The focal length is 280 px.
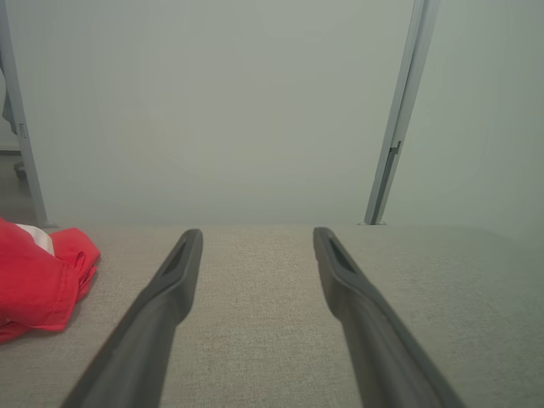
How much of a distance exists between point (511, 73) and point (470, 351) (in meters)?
0.897

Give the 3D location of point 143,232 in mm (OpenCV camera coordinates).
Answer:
(-215, 48, 460)

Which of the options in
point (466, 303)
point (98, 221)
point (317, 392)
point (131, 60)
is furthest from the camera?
point (98, 221)

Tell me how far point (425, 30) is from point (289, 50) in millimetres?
361

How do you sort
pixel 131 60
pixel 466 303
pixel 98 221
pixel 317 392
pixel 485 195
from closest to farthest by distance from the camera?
pixel 317 392 < pixel 466 303 < pixel 131 60 < pixel 98 221 < pixel 485 195

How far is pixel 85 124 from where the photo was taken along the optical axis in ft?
2.164

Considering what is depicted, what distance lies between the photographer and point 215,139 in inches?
28.91

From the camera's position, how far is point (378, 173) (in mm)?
865

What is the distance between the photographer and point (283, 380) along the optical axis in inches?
9.08

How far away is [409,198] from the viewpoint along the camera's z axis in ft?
3.025

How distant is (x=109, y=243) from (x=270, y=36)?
582 mm

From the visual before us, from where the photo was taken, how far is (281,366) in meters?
0.242

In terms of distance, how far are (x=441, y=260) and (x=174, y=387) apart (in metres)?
0.423

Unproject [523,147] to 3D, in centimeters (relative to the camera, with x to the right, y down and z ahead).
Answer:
(82.8, -18.6, 92.0)

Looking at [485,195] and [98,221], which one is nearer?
[98,221]

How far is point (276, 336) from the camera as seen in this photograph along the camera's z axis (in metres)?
0.270

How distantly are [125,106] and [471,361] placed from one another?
781 millimetres

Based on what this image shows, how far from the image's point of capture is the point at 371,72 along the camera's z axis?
75.2 centimetres

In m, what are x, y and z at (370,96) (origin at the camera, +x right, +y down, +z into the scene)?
(0.268, -0.291, 0.774)

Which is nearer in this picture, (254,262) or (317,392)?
(317,392)

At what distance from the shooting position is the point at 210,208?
0.800 meters

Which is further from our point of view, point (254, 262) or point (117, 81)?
point (117, 81)

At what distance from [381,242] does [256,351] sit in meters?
0.319
